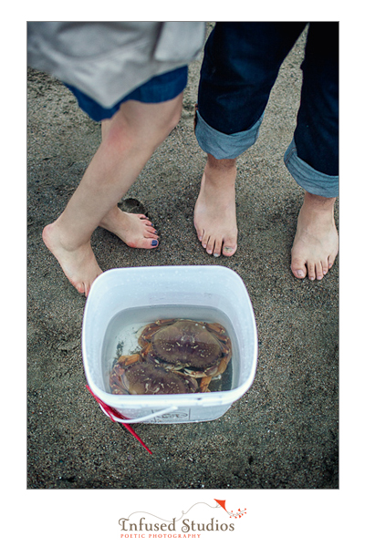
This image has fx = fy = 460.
What is the Euclidean distance between the spot at pixel x=327, y=291 and the crab shell at x=185, y=343?
=> 29.7 cm
what depth is the spot at pixel x=58, y=320 at
=> 84.4 cm
How far off is the crab shell at x=185, y=343 from whoever took this picture?
=> 81.3 cm
Tell me the distance between the camera and the spot at pixel x=252, y=207.
=> 98.5 cm
What's the depth to the spot at pixel x=327, y=291?
=> 88.4 cm
